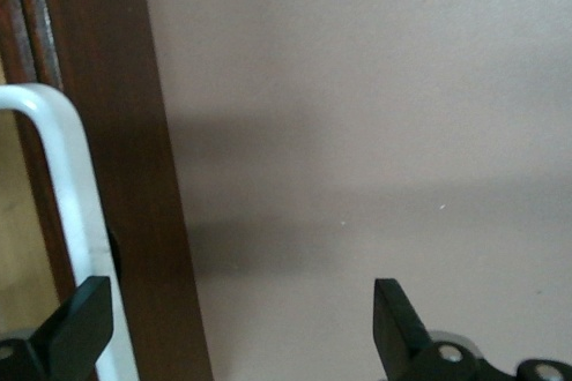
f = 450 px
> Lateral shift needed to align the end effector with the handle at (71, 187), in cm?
5.2 centimetres left
